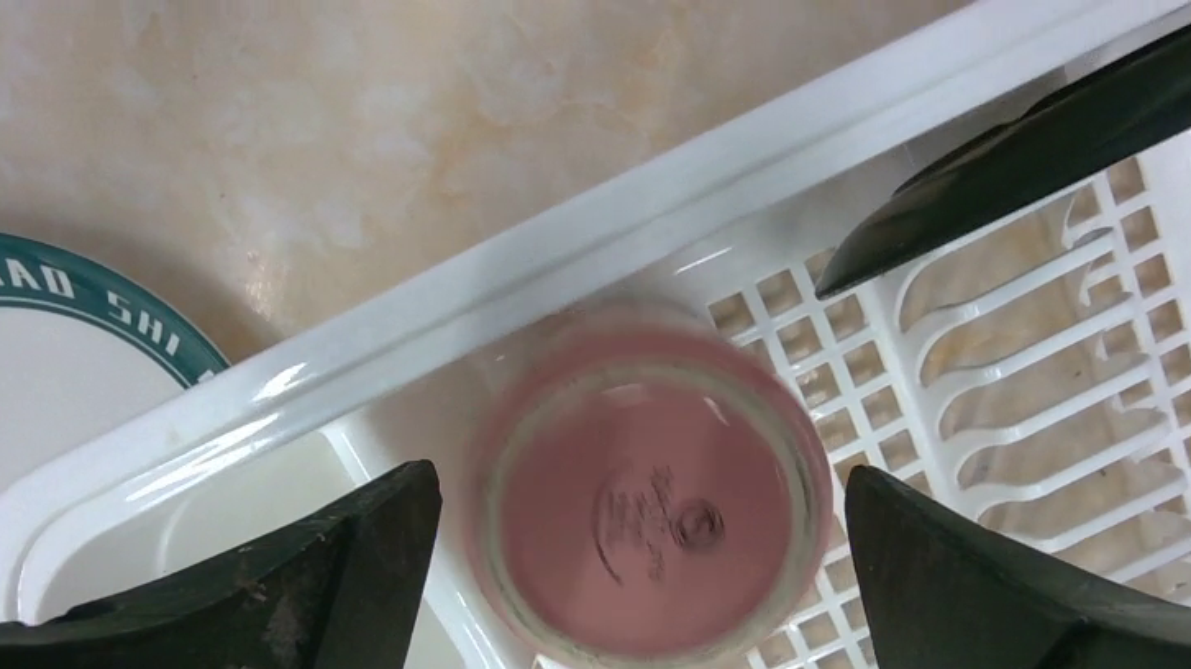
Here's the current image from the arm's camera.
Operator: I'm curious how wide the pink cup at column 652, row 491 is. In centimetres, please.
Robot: About 8.4 cm across.
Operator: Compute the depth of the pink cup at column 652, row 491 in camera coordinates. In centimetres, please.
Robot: Around 15.9 cm.
